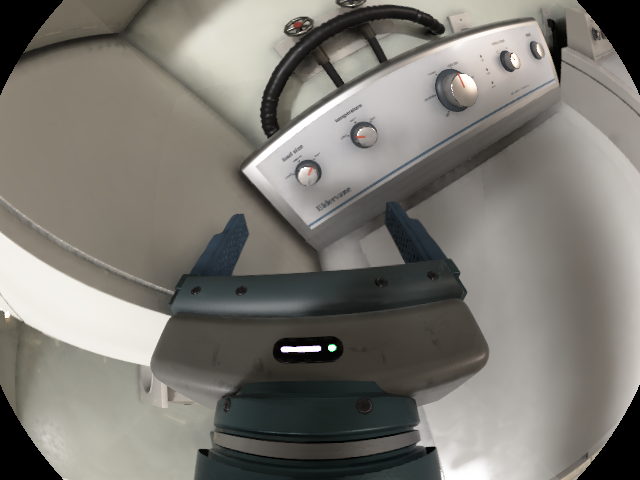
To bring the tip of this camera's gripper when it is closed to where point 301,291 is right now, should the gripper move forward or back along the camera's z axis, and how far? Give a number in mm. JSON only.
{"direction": "back", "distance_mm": 92}

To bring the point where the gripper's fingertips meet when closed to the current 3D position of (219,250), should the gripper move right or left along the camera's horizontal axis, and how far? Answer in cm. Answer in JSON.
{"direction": "left", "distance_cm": 5.7}

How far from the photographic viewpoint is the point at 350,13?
0.627 feet

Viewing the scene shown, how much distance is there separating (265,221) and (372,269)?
0.252 metres

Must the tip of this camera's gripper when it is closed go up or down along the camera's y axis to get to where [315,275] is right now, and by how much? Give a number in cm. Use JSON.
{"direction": "down", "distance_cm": 3.0}

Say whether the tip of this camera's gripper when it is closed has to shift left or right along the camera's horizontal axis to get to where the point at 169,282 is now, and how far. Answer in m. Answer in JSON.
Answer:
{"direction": "left", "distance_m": 0.109}

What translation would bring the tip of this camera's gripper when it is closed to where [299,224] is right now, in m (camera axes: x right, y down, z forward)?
(-0.029, -0.008, 0.179)

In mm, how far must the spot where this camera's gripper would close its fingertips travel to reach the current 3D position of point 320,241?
203

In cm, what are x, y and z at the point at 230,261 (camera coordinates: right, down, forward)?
(-5.8, 1.4, 12.9)

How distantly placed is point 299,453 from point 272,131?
1.305 feet

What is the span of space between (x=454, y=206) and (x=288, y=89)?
369 mm

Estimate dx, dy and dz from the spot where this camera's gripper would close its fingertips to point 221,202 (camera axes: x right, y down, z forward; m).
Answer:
(-0.115, -0.028, 0.072)

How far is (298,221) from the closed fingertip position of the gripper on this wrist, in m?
0.179

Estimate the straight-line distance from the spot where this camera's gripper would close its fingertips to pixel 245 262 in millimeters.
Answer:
105

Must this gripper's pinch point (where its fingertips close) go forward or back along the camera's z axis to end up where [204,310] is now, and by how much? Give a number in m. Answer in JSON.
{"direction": "back", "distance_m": 0.098}

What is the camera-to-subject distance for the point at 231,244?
13.2 centimetres

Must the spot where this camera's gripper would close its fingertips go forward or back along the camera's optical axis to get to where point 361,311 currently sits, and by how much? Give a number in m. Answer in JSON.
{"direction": "back", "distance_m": 0.099}

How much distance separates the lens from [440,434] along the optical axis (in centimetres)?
14.7

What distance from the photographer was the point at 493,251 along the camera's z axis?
209 millimetres

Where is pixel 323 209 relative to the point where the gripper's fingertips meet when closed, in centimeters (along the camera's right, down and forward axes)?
(0.9, -3.0, 16.3)
